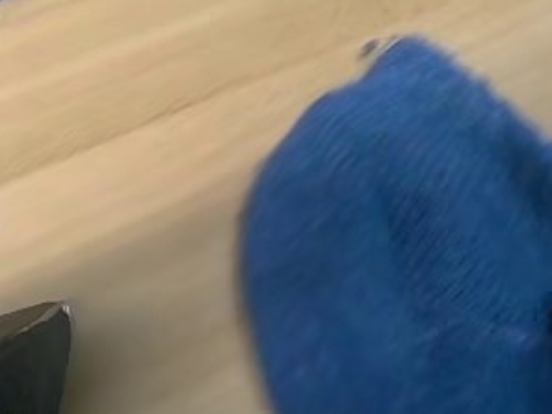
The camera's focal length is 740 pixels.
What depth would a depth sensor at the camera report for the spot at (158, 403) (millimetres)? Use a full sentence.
The spot at (158, 403) has a depth from the camera of 100 mm.
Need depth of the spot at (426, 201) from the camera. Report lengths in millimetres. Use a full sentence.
The picture puts the spot at (426, 201) at a depth of 110 mm.
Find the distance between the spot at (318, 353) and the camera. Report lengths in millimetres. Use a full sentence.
The spot at (318, 353) has a depth from the camera of 101 mm.
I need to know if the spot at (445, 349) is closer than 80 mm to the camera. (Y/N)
N
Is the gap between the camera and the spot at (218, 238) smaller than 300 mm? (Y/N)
Y
